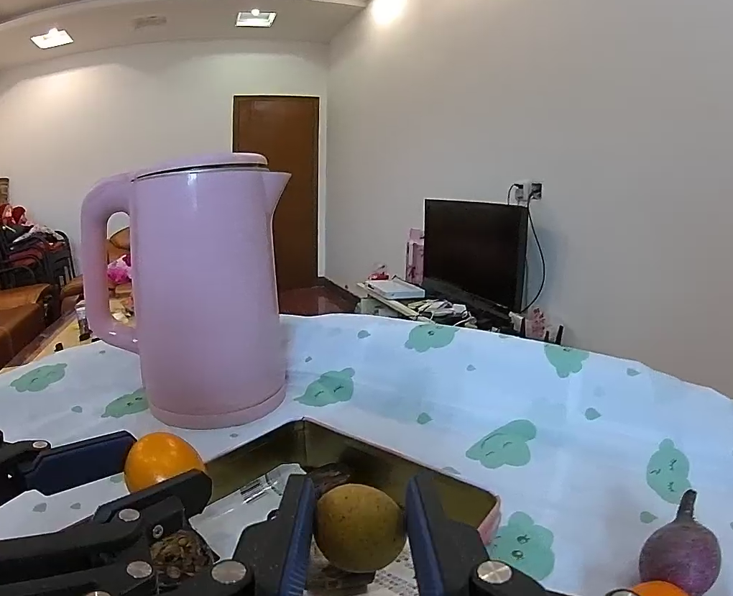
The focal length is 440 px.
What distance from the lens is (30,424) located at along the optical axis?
0.32 meters

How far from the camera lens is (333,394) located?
0.41 metres

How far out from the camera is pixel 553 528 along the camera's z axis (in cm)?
23.1

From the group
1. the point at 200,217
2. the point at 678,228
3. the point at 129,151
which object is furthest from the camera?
the point at 129,151

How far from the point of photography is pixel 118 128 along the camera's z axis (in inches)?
141.52

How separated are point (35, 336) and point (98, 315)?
9.320ft

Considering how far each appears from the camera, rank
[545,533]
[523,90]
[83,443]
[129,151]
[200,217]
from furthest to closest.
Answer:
[129,151]
[523,90]
[200,217]
[545,533]
[83,443]

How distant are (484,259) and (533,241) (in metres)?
0.23

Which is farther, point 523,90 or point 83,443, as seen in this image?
point 523,90

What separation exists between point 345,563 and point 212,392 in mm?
273

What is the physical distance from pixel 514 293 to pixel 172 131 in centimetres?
361.2

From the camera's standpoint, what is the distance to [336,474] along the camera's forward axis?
252 millimetres

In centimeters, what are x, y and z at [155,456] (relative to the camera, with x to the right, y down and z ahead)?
(-8.6, 6.2, 15.5)

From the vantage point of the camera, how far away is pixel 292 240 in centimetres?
443.1

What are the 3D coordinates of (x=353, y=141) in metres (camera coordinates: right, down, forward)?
(-0.100, -1.341, 3.598)

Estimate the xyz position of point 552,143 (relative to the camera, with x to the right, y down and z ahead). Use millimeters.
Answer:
(754, -659, 1628)

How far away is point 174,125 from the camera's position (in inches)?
149.96

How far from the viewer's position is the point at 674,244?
3.784 feet

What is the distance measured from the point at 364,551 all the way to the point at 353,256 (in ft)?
11.88

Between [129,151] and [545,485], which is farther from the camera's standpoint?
[129,151]

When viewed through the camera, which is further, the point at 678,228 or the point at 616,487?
the point at 678,228

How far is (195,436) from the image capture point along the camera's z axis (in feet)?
1.08

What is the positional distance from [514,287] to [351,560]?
1.72 metres
